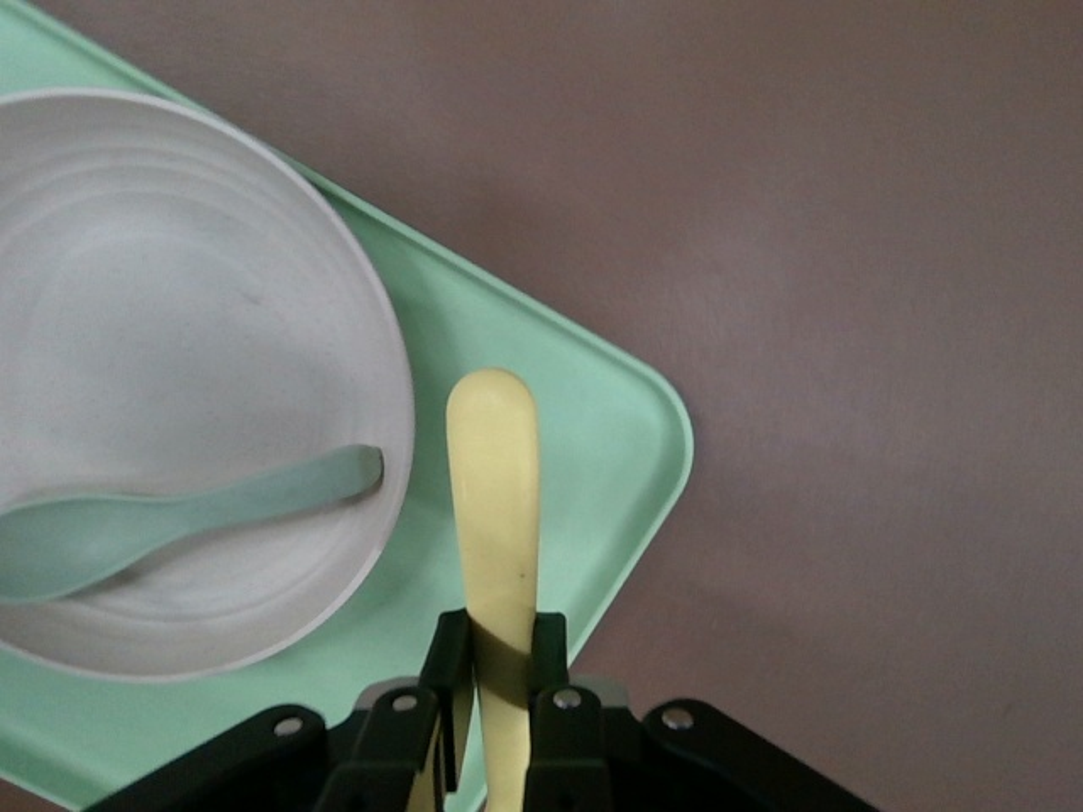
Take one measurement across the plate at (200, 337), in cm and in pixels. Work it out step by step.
Actual size ≈ 19.2 cm
Opposite edges: (207, 114), (207, 672)
Apparent size = 672 − 114 = 558 px
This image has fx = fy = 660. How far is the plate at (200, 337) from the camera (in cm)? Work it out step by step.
Depth = focal length × actual size / apparent size = 660 × 19.2 / 558 = 22.7 cm
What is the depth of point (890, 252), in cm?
23.1
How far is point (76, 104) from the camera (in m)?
0.202
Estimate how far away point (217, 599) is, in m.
0.252
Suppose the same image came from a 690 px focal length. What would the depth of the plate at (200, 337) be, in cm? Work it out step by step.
Depth = focal length × actual size / apparent size = 690 × 19.2 / 558 = 23.7 cm
